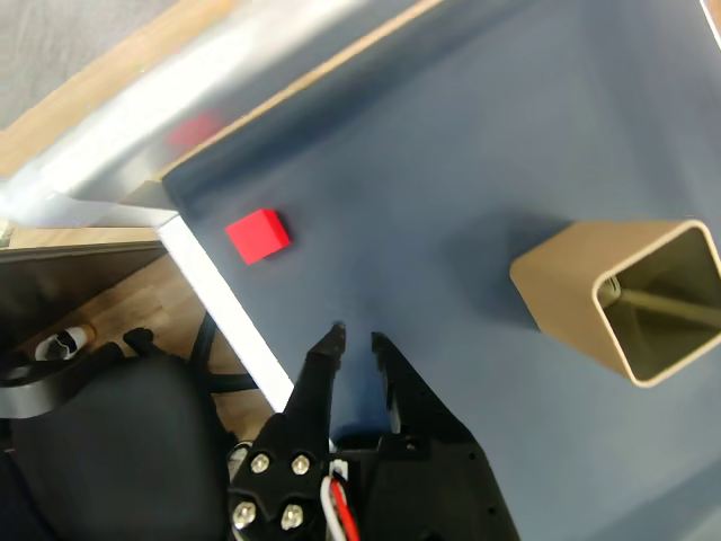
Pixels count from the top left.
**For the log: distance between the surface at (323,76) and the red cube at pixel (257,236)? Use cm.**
approx. 11.9 cm

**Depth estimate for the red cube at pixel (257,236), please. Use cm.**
approx. 19.1 cm

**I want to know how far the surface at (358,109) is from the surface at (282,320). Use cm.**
approx. 16.5 cm

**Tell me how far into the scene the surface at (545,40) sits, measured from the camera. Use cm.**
approx. 18.3 cm

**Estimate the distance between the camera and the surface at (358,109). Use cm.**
approx. 19.4 cm

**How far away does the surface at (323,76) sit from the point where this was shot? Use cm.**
approx. 18.9 cm

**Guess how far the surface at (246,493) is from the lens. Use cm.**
approx. 7.0 cm

